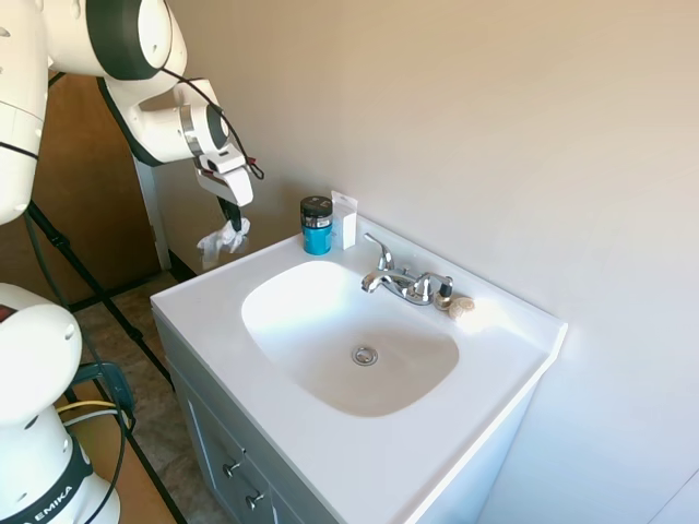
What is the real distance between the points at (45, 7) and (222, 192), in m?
0.584
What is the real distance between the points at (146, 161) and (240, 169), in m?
0.184
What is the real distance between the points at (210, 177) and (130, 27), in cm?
59.7
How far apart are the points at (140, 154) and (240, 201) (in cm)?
21.1
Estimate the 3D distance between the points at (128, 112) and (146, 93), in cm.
8.1
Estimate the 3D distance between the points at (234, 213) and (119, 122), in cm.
34.4
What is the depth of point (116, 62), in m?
0.414
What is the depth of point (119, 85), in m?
0.610
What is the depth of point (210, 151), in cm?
82.0
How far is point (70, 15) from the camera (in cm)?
38.6
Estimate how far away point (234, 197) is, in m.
0.912
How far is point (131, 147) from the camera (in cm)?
77.4
